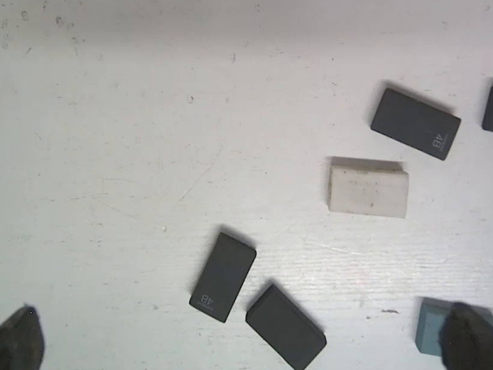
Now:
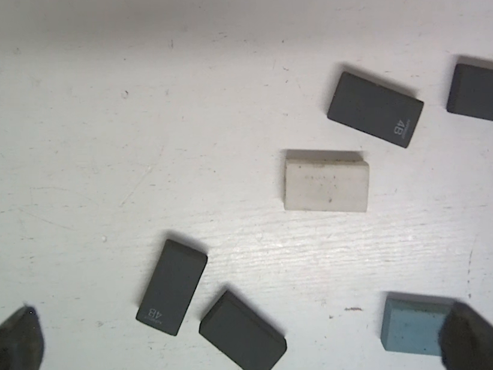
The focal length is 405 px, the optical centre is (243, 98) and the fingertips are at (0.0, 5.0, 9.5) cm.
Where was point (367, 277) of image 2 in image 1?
[404, 282]
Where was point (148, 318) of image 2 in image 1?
[201, 303]
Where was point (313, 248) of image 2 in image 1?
[354, 250]
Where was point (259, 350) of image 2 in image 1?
[300, 344]
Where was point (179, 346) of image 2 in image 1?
[226, 335]
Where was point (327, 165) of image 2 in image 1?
[369, 172]
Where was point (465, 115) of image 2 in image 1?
out of view
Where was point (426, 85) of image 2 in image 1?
[463, 104]
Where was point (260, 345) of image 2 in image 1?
[301, 339]
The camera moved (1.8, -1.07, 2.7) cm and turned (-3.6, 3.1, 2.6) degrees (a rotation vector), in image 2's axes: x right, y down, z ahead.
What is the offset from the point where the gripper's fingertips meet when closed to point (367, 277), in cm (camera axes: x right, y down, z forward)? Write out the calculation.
Same point in image 1: (404, 282)
Lens distortion: small
With the camera's turn undone = (404, 282) rotated by (3.6, -3.1, -2.6) degrees = (383, 242)
Shift in y = 242 − 277 = -35 px
Pixels from centre = 242 − 98 = 144 px
Depth = (focal length × move down − pixels from centre × move ahead) ÷ shift = (405 × (-1.07) − 144 × 2.7) ÷ (-35) = (-433.35 − 388.8) ÷ (-35) = -822.15 ÷ (-35) = 23.5 cm
Right of the camera ≈ 7.2 cm
Down from the camera ≈ 9.8 cm
Offset = (right, down, depth) − fingertips = (7.2, 9.8, 23.5) − (0.0, 5.0, 9.5) = (7.2, 4.8, 14.0) cm
Would the fingertips close on that exact spot? no
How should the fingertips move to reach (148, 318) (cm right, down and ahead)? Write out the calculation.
Same point in image 1: (201, 303)
Lens distortion: small
With the camera's turn undone = (201, 303) rotated by (3.6, -3.1, -2.6) degrees = (189, 275)
Shift in y = 275 − 318 = -43 px
Pixels from centre = 275 − 98 = 177 px
Depth = (focal length × move down − pixels from centre × move ahead) ÷ shift = (405 × (-1.07) − 177 × 2.7) ÷ (-43) = (-433.35 − 477.9) ÷ (-43) = -911.25 ÷ (-43) = 21.2 cm
Right of the camera ≈ -5.0 cm
Down from the camera ≈ 10.8 cm
Offset = (right, down, depth) − fingertips = (-5.0, 10.8, 21.2) − (0.0, 5.0, 9.5) = (-5.0, 5.8, 11.7) cm
Would the fingertips close on that exact spot? no
